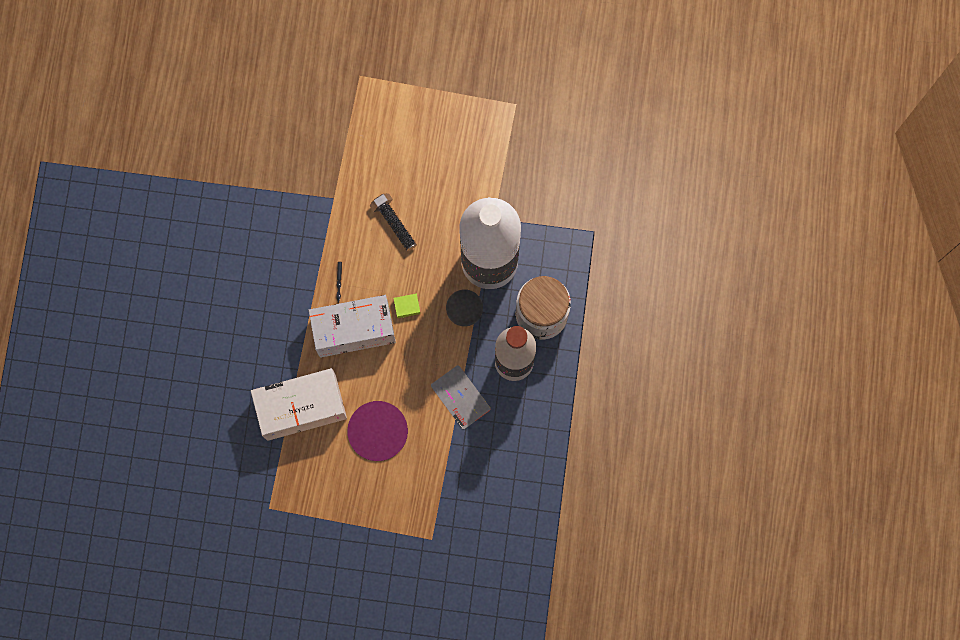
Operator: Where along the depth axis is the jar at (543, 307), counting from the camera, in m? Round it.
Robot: 2.8
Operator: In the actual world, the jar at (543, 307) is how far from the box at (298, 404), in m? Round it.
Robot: 0.4
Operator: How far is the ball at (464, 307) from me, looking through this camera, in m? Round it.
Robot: 2.8
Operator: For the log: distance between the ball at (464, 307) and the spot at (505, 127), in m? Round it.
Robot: 0.3
